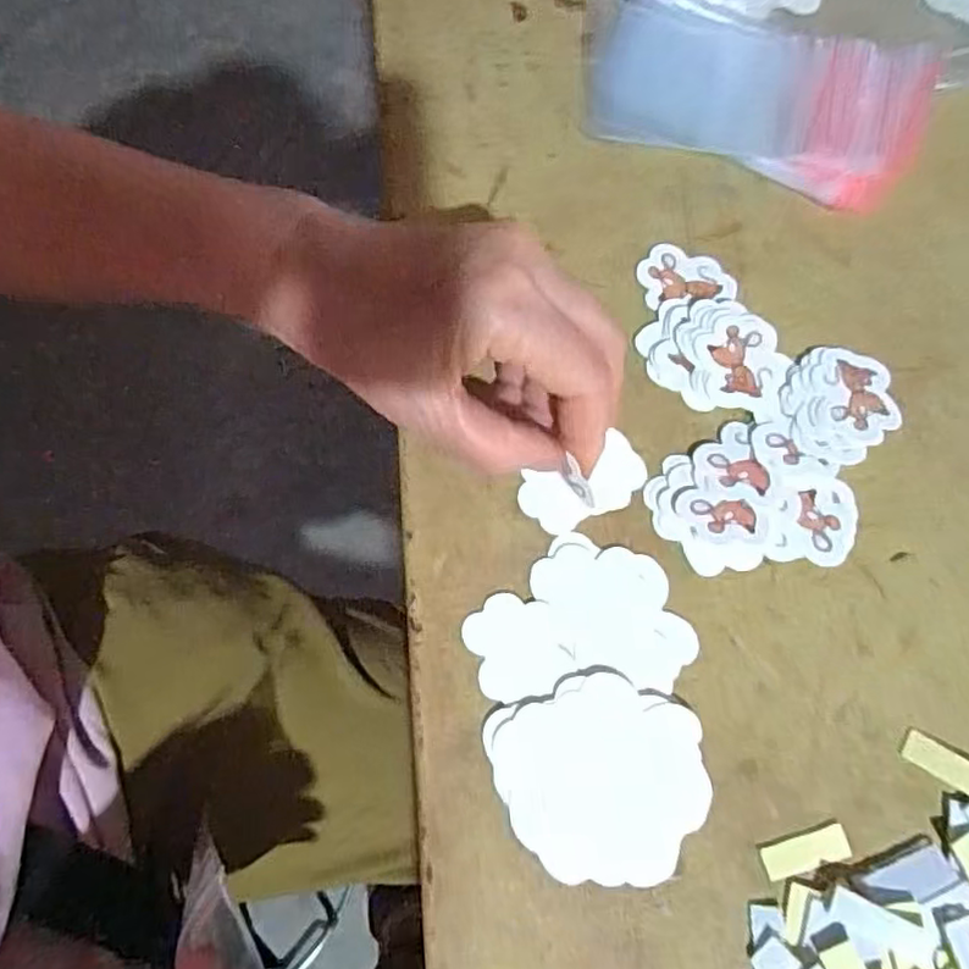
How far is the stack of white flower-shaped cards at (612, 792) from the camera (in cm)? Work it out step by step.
Edge pixels: (492, 783), (711, 783)
True span ~ 7.3 cm
Span in the image = 711 - 492 = 219 px
Focal length ~ 750 px
Distance from the camera = focal length * true span / span in the image = 750 * 7.3 / 219 = 25.0 cm
